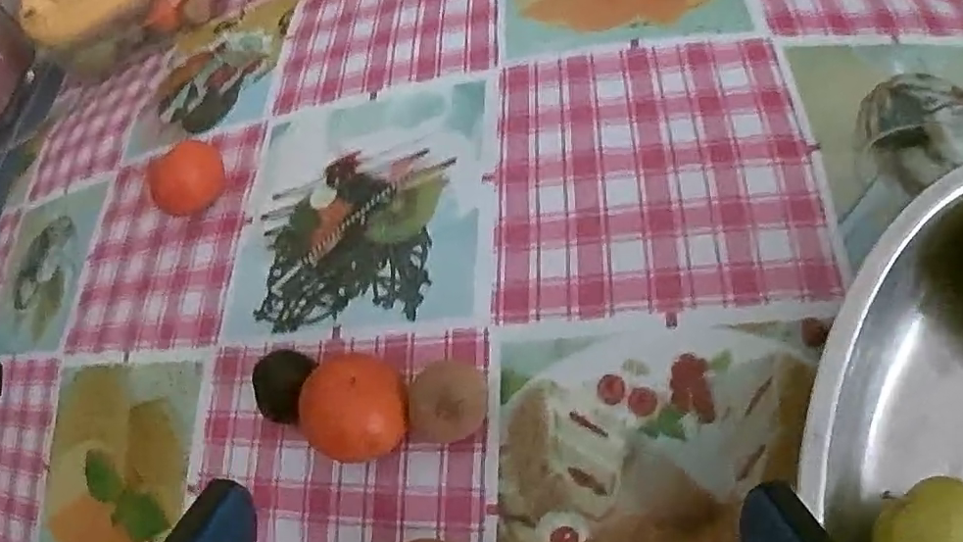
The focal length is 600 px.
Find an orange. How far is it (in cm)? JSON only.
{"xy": [352, 397], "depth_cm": 17.6}
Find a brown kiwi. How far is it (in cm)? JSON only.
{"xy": [450, 388], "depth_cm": 17.6}
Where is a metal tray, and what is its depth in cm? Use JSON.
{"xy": [924, 388], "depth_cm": 15.2}
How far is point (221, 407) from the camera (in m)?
0.222
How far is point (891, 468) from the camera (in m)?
0.147
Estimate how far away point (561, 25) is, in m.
0.245
